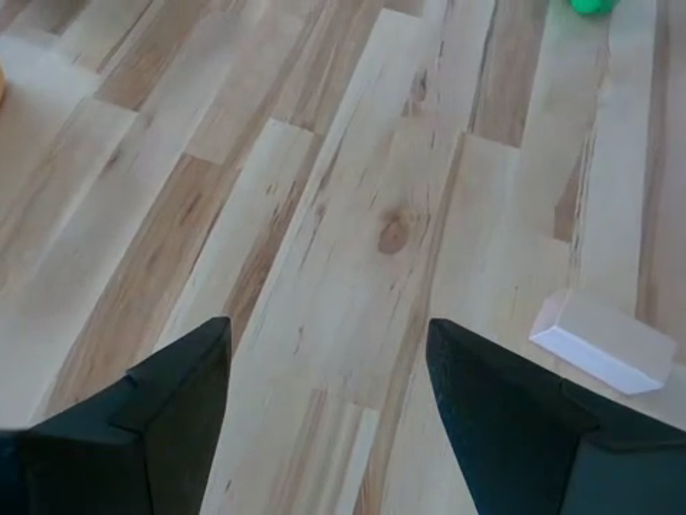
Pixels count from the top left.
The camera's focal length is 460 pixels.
Prompt: Suppose the robot wants the block at (x=585, y=331) dead centre in its view. Should it rotate the camera left or right?
Response: Right.

Prompt: If the robot was trying to centre the block at (x=585, y=331), did its aim overshoot to the right?
Response: No.

